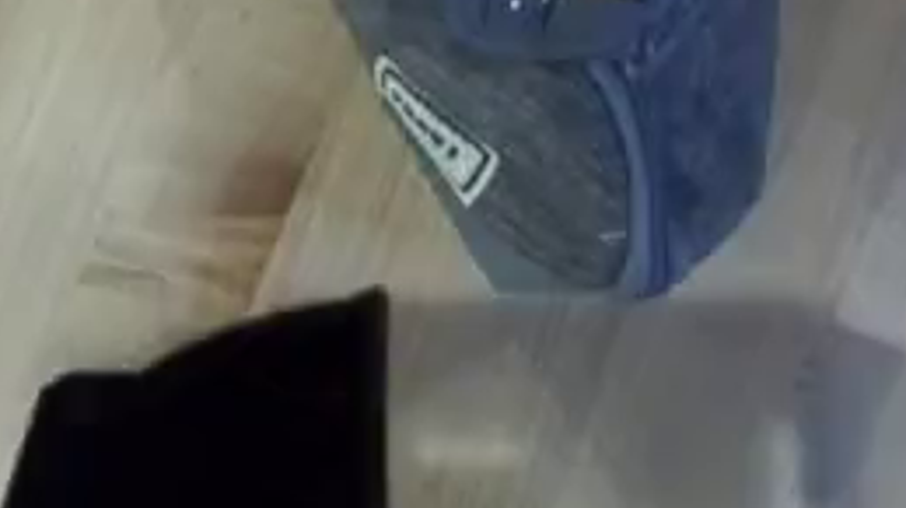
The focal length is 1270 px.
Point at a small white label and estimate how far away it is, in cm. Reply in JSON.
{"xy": [453, 148], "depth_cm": 29.3}
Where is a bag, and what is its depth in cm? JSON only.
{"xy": [578, 92], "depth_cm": 25.1}
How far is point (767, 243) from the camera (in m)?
0.327
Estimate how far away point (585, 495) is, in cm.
32.0
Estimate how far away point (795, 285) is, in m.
0.325
